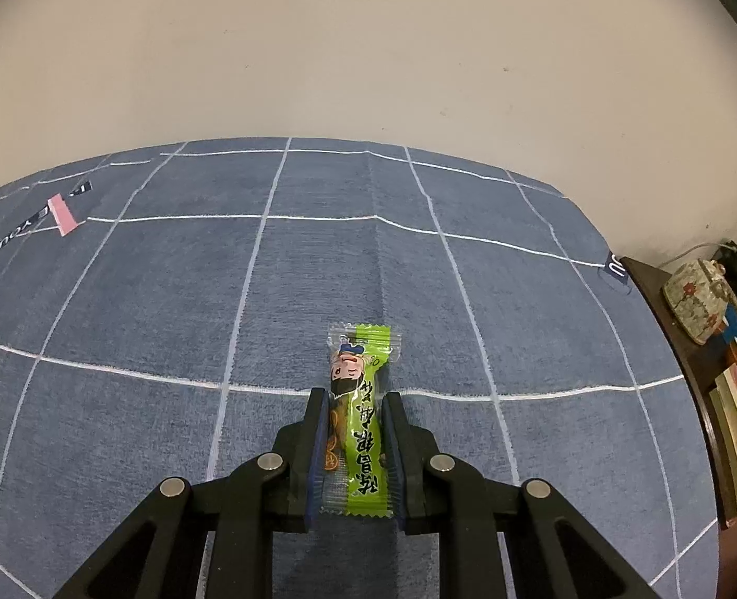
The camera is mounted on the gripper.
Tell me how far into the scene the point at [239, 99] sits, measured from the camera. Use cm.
28.1 cm
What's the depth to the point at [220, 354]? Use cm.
13.4 cm
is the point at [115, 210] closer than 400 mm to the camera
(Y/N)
Y
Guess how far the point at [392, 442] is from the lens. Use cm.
8.8 cm
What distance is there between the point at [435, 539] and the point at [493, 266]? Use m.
0.172 m
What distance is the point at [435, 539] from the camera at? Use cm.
9.4 cm
